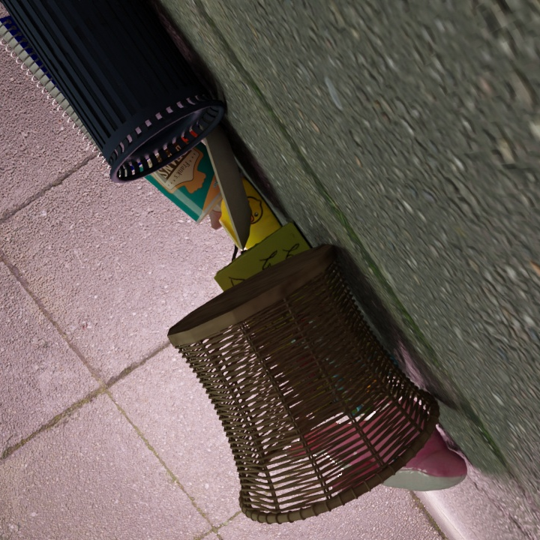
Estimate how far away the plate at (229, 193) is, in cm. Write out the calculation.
Edge pixels: (212, 131), (248, 239)
Actual span across the line of sight: about 14.2 cm
Apparent span = sqrt((248 - 212)^2 + (239 - 131)^2) = 114 px
Focal length: about 690 px
Distance from the camera = focal length * actual span / apparent span = 690 * 14.2 / 114 = 85.9 cm
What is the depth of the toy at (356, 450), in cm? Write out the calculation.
Edge pixels: (292, 454), (462, 456)
Actual span across the line of sight: about 22.1 cm
Apparent span = sqrt((462 - 292)^2 + (456 - 454)^2) = 170 px
Distance from the camera = focal length * actual span / apparent span = 690 * 22.1 / 170 = 89.7 cm
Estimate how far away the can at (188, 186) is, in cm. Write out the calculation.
Edge pixels: (146, 179), (204, 143)
Actual span across the line of sight: about 10.0 cm
Apparent span = sqrt((204 - 146)^2 + (179 - 143)^2) = 68 px
Distance from the camera = focal length * actual span / apparent span = 690 * 10.0 / 68 = 101.5 cm
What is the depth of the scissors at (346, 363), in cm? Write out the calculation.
Edge pixels: (359, 321), (359, 416)
Actual span across the line of sight: about 11.2 cm
Apparent span = 416 - 321 = 95 px
Distance from the camera = focal length * actual span / apparent span = 690 * 11.2 / 95 = 81.3 cm
